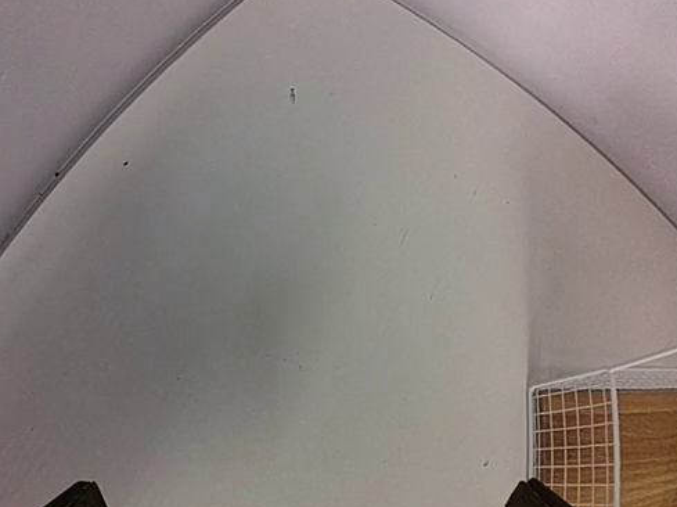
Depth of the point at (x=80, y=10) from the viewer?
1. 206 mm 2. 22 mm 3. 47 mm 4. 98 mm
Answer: 1
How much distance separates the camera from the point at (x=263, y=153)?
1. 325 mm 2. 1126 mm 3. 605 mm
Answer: 1
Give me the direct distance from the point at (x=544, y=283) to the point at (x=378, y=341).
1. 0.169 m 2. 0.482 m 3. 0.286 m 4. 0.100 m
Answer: 1
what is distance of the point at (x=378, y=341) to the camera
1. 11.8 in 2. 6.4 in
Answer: 1
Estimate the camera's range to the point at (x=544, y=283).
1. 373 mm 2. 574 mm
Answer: 1
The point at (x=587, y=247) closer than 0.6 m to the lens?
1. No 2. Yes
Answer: 2
